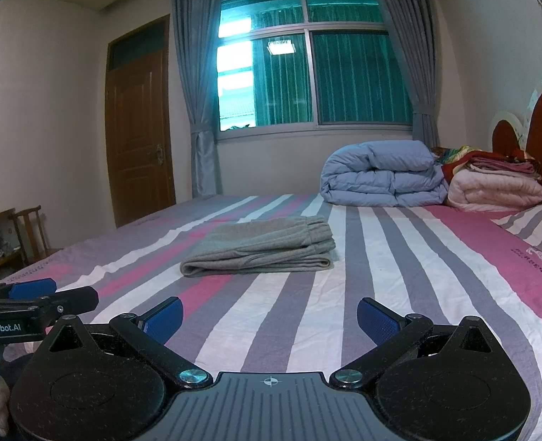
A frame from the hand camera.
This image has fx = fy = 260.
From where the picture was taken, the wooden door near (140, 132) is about 2.043 m away.
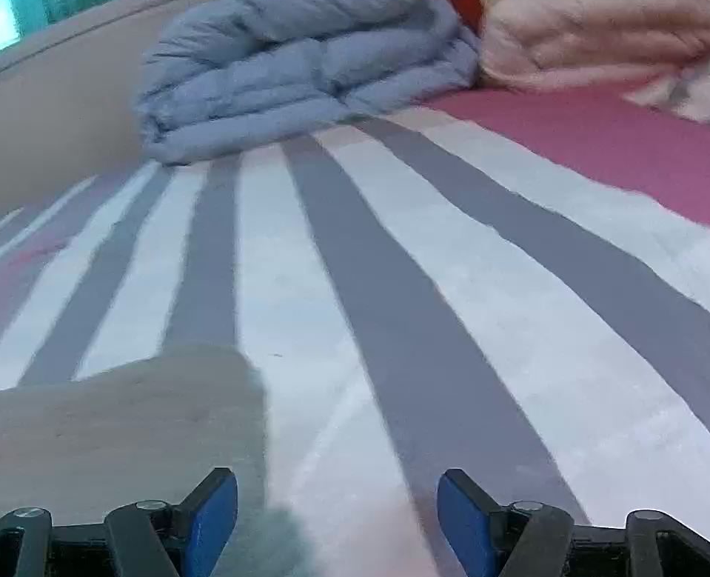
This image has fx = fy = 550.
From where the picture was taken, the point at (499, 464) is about 0.159 m away.
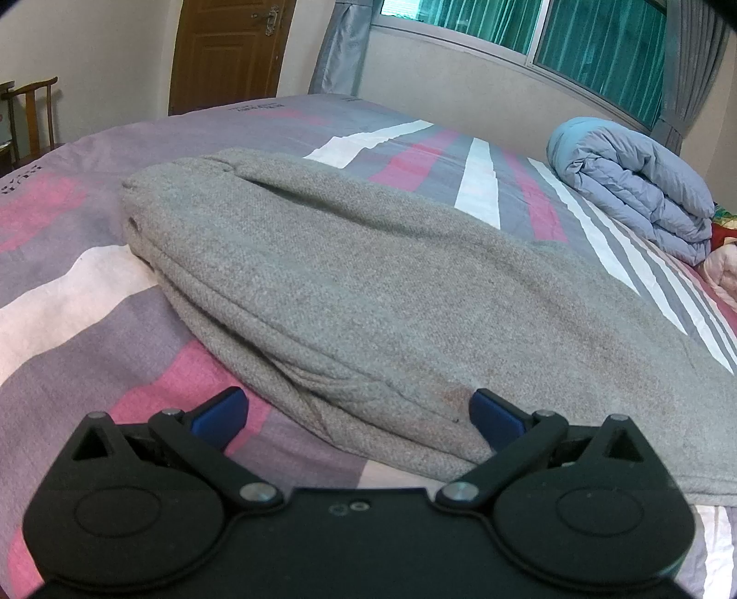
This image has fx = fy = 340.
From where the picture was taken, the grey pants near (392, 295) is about 0.166 m away.
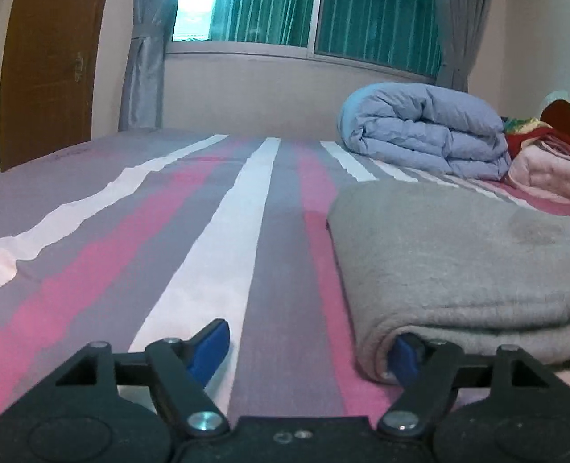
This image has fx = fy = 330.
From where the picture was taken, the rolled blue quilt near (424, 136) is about 0.870 m away.
